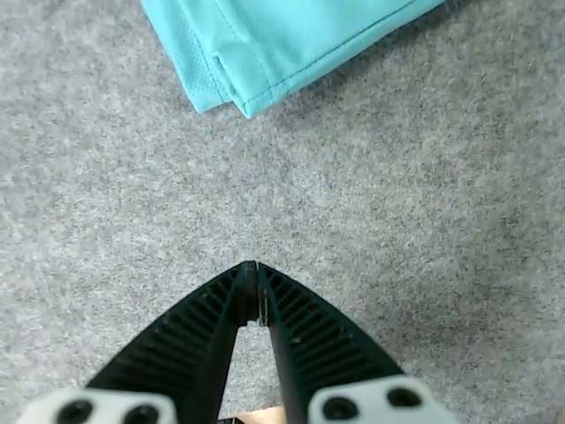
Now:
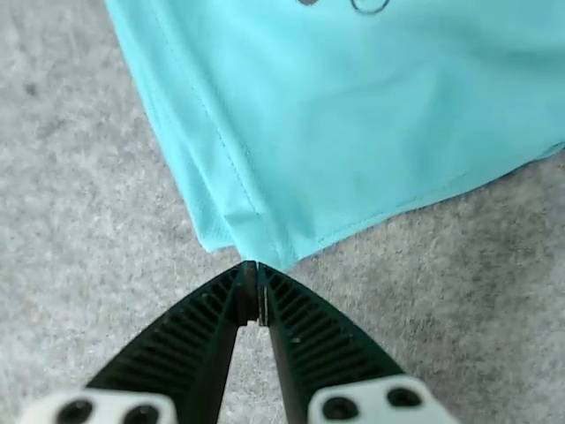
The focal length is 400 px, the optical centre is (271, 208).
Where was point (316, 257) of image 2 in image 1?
[317, 108]
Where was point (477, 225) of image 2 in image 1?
[472, 48]
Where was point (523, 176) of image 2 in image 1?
out of view
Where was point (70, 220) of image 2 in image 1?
[81, 102]
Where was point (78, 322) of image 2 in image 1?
[103, 209]
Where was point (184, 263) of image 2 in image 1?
[192, 133]
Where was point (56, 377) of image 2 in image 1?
[89, 271]
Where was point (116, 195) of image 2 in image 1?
[119, 69]
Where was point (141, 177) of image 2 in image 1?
[140, 47]
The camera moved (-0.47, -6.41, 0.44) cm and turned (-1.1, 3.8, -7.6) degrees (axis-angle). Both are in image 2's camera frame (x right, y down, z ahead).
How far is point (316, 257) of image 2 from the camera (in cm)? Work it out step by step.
In image 1: (317, 108)
Lens distortion: small
Without the rotation = (317, 108) rotated by (1.1, -3.8, 7.6) degrees = (304, 106)
Parallax in y = 106 − 257 = -151 px
Pixels from centre = 106 − 208 = -102 px
Depth = (focal length × move down − pixels from centre × move ahead) ÷ parallax = (400 × (-6.41) − (-102) × 0.44) ÷ (-151) = (-2564 − (-44.88)) ÷ (-151) = -2519.12 ÷ (-151) = 16.7 cm
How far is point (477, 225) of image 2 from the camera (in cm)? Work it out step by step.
In image 1: (472, 48)
Lens distortion: small
Without the rotation = (472, 48) rotated by (1.1, -3.8, 7.6) degrees = (460, 70)
Parallax in y = 70 − 225 = -155 px
Pixels from centre = 70 − 208 = -138 px
Depth = (focal length × move down − pixels from centre × move ahead) ÷ parallax = (400 × (-6.41) − (-138) × 0.44) ÷ (-155) = (-2564 − (-60.72)) ÷ (-155) = -2503.28 ÷ (-155) = 16.2 cm
